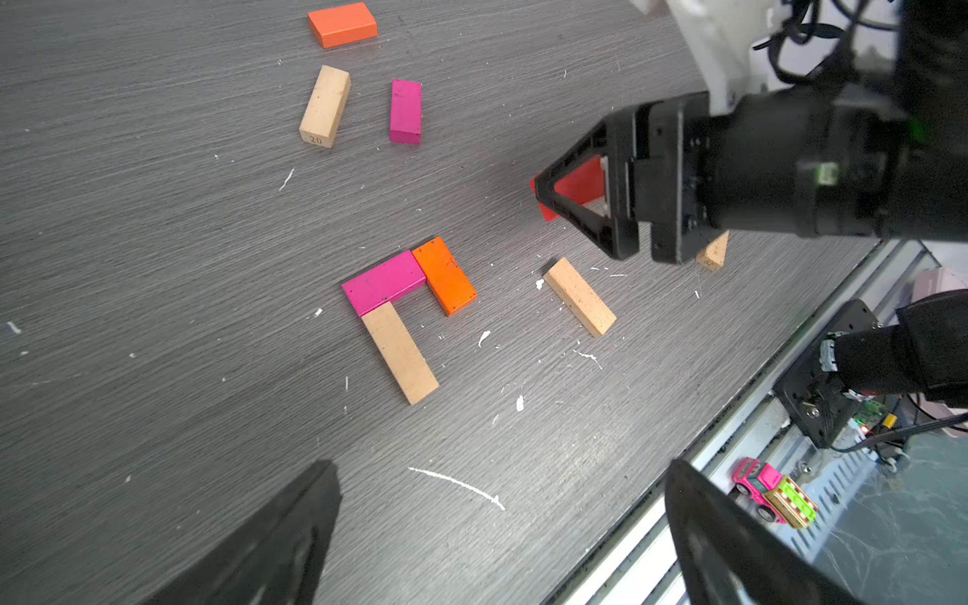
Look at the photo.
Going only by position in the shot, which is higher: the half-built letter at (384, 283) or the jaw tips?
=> the half-built letter at (384, 283)
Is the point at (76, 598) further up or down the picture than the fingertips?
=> down
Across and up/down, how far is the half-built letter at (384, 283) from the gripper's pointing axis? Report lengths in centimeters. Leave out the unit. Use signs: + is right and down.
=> [-8.7, 3.0]
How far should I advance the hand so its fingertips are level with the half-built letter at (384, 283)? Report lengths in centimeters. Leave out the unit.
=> 18.3
